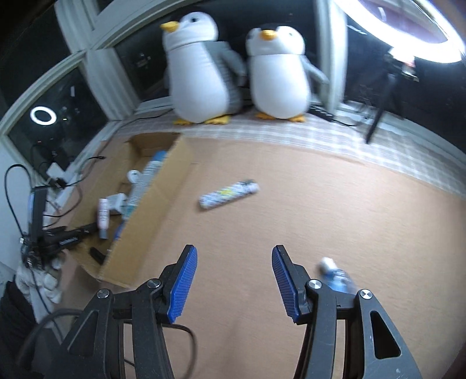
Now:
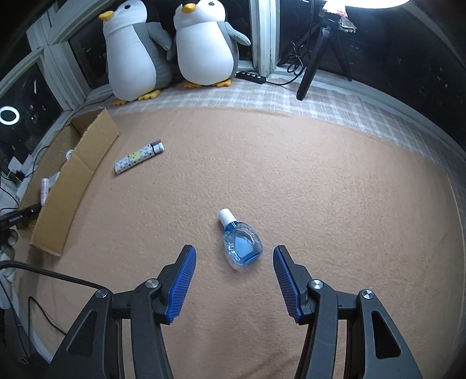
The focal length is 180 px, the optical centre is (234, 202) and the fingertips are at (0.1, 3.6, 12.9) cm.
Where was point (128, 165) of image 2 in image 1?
[220, 202]
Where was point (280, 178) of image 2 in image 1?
[364, 228]
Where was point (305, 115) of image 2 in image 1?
[375, 163]
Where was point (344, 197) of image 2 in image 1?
[404, 243]
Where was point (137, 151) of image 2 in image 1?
[226, 187]
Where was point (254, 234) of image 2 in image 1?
[349, 279]
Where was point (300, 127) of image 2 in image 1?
[374, 177]
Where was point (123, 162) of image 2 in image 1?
[213, 198]
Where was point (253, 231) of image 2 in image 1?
[349, 276]
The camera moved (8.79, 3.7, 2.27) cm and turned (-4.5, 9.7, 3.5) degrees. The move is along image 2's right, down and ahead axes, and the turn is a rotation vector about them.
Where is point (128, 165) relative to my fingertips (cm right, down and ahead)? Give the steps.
Match in image 1: (220, 202)
Lens distortion: too large to triangulate
Depth by eye ≈ 22.3 cm
Right of the camera ≈ -15.2 cm
Down from the camera ≈ -5.4 cm
From the fingertips = (right, down, depth) - fingertips = (-15.2, -5.4, 22.3) - (0.1, 3.6, 12.9) = (-15.3, -9.0, 9.4) cm
Is that point where the fingertips would close? no
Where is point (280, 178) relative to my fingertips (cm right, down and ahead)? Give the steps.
Match in image 1: (364, 228)
Lens distortion: too large to triangulate
Depth by eye ≈ 20.1 cm
Right of the camera ≈ 5.3 cm
Down from the camera ≈ -2.8 cm
From the fingertips = (right, down, depth) - fingertips = (5.3, -2.8, 20.1) - (0.1, 3.6, 12.9) = (5.2, -6.4, 7.2) cm
Is that point where the fingertips would close? no
